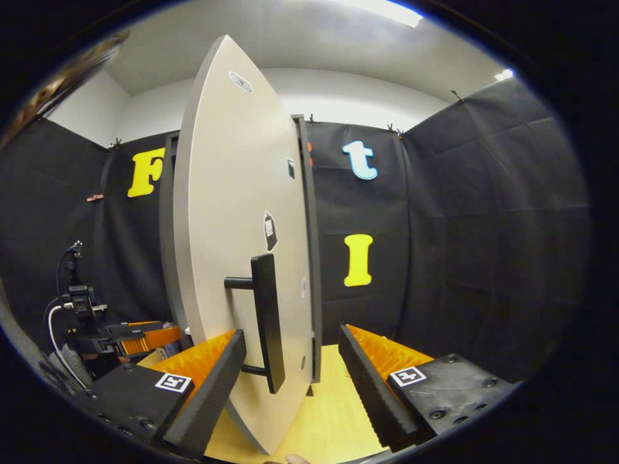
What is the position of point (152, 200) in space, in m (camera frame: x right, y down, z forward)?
(-0.763, -0.184, 0.789)

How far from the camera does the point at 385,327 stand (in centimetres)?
107.2

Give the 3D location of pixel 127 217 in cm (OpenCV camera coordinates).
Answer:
(-91.5, -9.4, 74.9)

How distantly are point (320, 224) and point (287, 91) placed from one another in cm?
101.5

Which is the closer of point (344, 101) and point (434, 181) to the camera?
point (434, 181)

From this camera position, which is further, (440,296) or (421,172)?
(421,172)

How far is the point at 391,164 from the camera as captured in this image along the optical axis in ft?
3.643

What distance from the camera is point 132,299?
0.713m

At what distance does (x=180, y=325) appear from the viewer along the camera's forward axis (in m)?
0.418

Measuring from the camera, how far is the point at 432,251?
956 mm

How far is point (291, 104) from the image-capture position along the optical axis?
41.23 inches

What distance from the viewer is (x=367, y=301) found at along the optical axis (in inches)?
41.69

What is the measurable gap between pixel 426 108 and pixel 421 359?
1967 millimetres

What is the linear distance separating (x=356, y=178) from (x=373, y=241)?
387 millimetres

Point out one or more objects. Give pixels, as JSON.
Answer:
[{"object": "handle", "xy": [266, 315]}, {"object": "tabletop", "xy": [333, 400]}]

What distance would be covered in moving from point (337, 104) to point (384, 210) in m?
0.829

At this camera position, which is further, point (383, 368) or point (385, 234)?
point (385, 234)

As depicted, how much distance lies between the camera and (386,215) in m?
1.090
